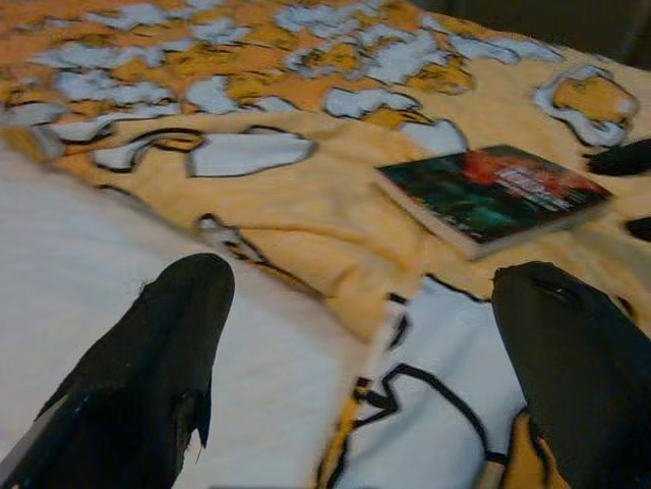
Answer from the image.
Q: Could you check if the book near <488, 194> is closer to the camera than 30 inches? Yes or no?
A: yes
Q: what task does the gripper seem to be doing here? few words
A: Reaching for a book on a bed
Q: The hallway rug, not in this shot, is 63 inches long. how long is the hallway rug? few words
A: 63 inches
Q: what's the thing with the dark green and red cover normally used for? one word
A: Reading
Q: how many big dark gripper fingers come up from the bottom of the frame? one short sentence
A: There are two big dark gripper fingers.
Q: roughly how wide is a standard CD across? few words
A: About 12 cm
